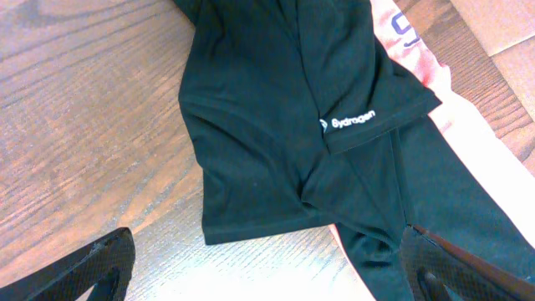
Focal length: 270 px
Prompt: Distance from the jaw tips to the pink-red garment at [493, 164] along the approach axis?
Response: roughly 22.6 cm

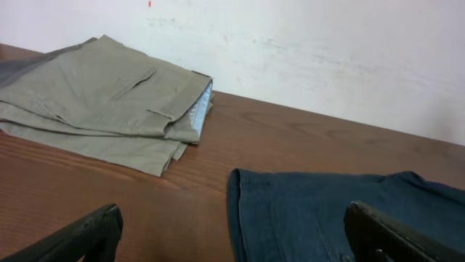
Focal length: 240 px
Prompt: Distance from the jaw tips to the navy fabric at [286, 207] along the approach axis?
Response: roughly 16.6 cm

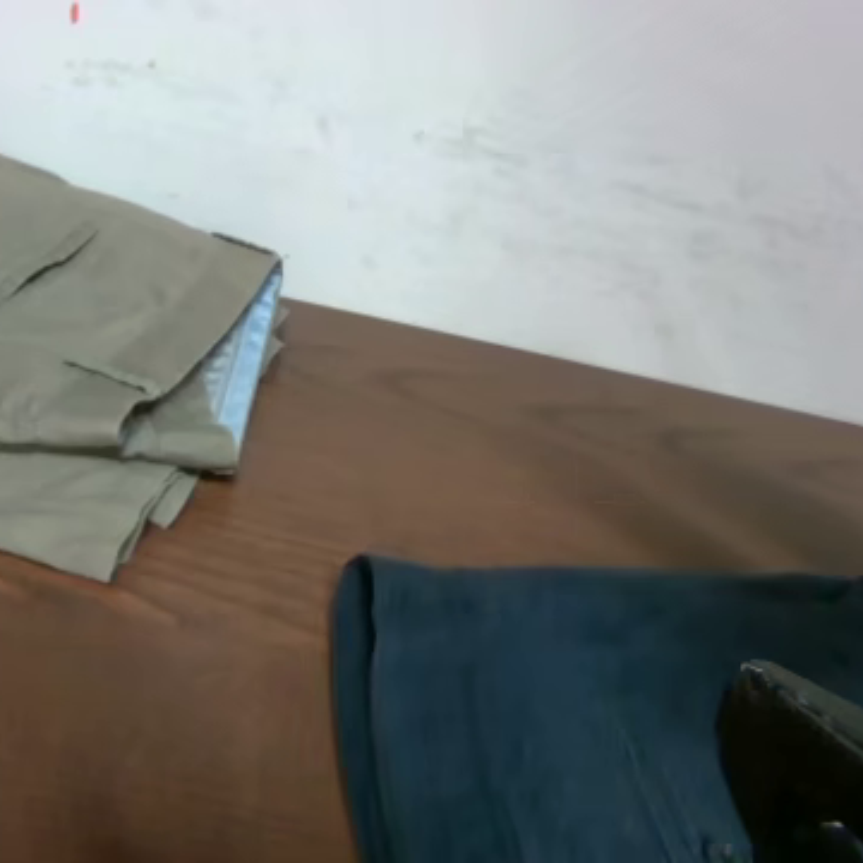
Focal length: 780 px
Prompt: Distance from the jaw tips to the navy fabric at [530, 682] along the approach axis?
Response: roughly 16.6 cm

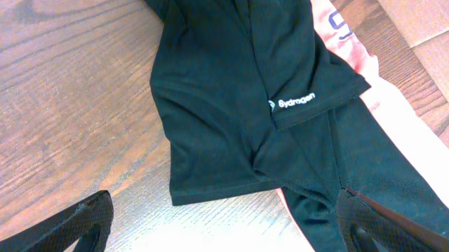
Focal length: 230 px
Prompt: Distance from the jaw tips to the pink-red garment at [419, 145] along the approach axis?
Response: roughly 22.1 cm

